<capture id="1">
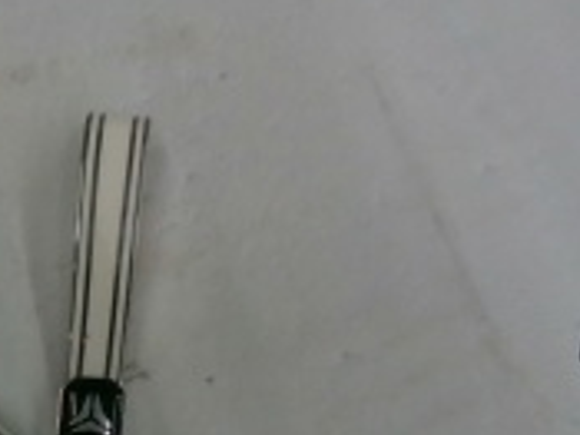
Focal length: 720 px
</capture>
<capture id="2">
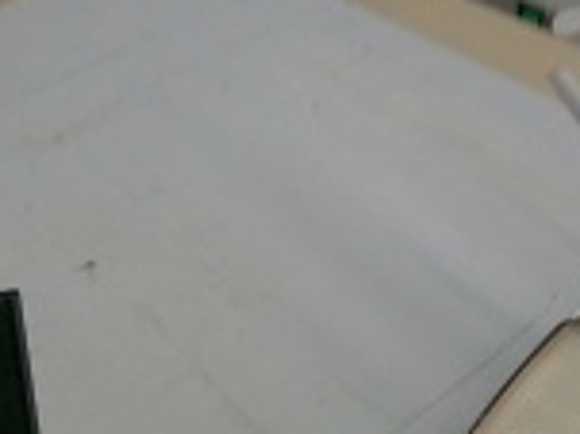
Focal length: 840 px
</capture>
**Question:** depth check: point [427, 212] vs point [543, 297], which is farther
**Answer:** point [427, 212]

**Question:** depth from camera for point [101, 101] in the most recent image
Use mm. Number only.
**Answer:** 506

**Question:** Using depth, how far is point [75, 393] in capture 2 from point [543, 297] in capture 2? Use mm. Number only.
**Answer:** 193

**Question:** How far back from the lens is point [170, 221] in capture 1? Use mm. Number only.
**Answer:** 204

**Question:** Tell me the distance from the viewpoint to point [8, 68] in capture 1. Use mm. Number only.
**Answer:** 209

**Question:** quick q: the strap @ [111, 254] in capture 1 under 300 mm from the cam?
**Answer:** yes

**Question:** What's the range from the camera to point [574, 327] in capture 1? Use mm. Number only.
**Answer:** 221

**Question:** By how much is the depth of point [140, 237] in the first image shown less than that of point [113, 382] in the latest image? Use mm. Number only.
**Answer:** 136

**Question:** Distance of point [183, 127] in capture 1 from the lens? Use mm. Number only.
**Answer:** 216

